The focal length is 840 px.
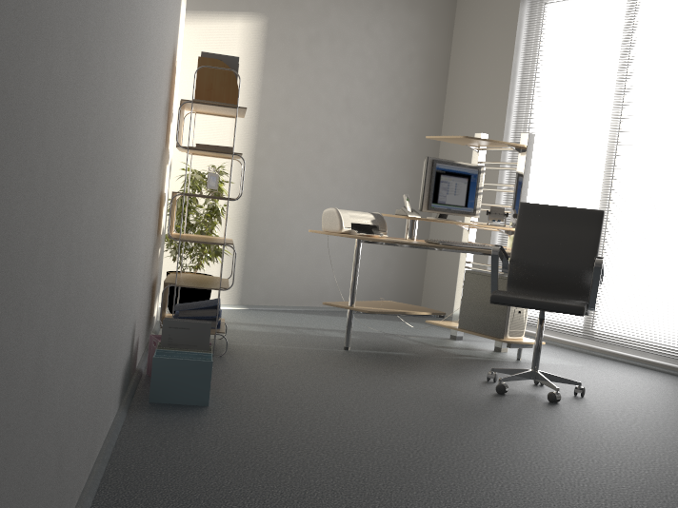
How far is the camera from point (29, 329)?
142 cm

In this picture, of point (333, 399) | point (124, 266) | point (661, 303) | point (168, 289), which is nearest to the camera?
point (124, 266)

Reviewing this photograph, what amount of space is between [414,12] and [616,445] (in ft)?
16.4

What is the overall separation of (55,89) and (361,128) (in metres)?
6.00

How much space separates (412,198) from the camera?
779 cm

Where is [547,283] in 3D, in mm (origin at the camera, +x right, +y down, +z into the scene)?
(1187, 171, 4778)

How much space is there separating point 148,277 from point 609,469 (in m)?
2.37

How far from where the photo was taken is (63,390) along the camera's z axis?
6.05 ft

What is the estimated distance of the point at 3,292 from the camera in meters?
1.21

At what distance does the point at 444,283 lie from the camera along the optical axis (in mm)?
7755

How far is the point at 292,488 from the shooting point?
2624mm

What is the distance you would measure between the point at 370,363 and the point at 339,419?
1413 millimetres

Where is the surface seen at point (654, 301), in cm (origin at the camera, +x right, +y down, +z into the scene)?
(228, 34, 602)

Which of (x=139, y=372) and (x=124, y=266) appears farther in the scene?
(x=139, y=372)

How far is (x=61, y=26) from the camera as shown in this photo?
147 cm

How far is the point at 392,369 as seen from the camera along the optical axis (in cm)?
485

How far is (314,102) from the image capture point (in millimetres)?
7074

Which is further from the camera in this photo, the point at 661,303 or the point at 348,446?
the point at 661,303

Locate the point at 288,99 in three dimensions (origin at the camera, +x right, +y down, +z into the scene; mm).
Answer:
(-411, -1253, 6923)

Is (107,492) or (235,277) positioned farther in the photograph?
(235,277)

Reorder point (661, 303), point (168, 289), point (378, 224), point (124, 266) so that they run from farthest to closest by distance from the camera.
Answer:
point (661, 303), point (378, 224), point (168, 289), point (124, 266)

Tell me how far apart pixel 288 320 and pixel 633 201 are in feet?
9.01

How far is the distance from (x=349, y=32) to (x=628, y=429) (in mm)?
4425
